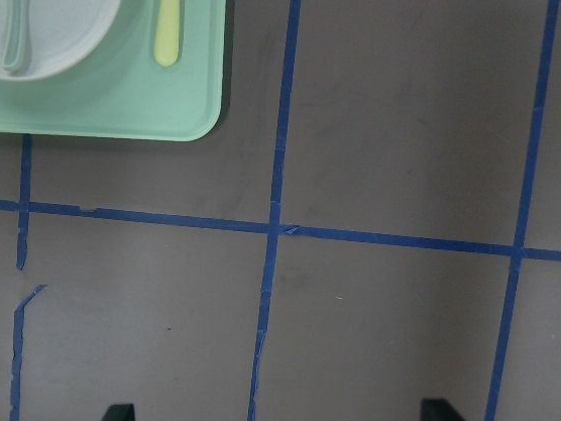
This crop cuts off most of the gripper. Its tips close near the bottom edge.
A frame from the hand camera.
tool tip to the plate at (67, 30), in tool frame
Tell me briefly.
Travel 17.6cm left, 22.7cm up and 29.9cm forward.
